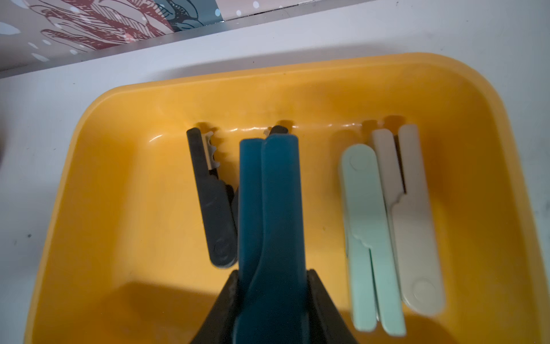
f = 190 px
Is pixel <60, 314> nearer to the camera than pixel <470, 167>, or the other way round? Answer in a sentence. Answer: Pixel <470, 167> is the nearer one.
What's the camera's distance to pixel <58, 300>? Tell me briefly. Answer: 0.169 metres.
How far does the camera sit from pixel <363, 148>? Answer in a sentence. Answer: That's 0.175 metres.
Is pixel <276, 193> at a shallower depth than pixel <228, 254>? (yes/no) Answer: yes
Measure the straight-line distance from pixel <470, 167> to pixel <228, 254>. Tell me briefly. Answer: 0.201 metres
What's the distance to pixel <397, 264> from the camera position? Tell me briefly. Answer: Depth: 0.154 metres.
